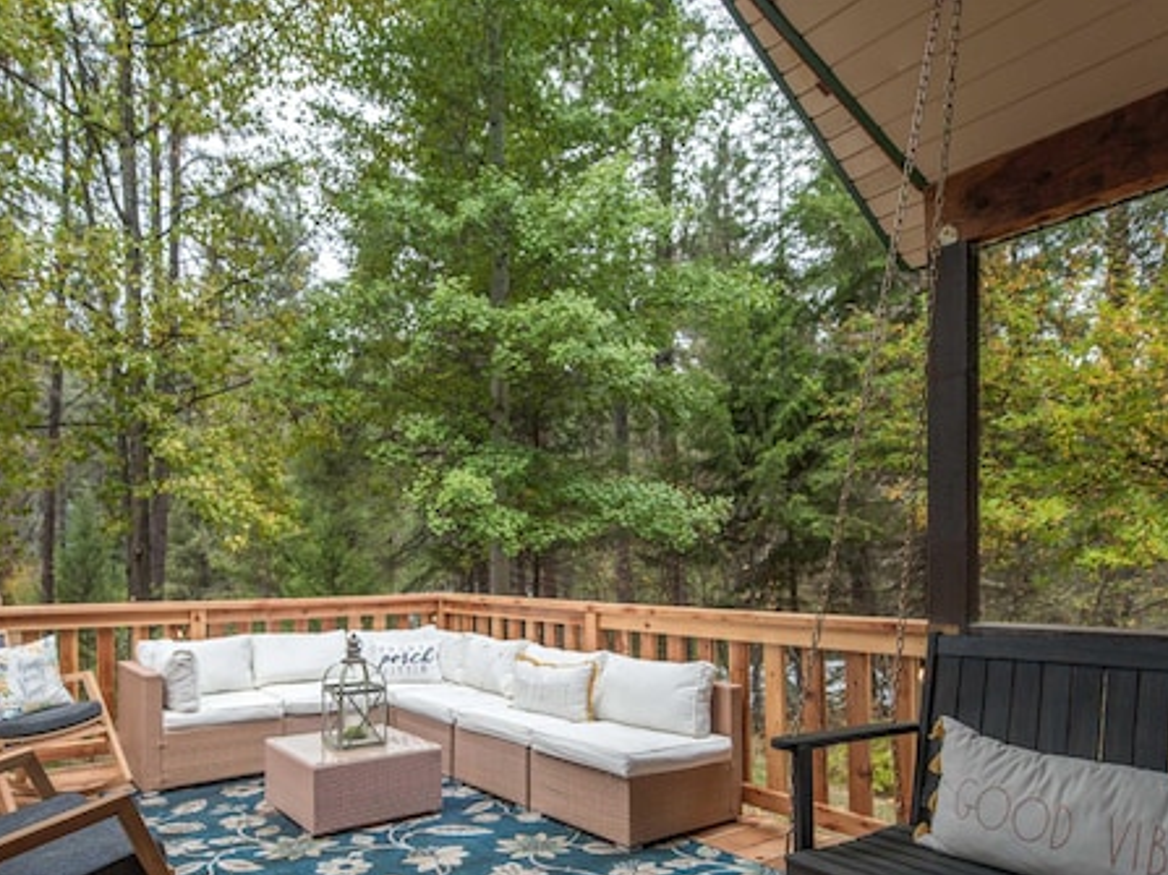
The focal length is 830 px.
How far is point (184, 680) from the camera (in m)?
4.055
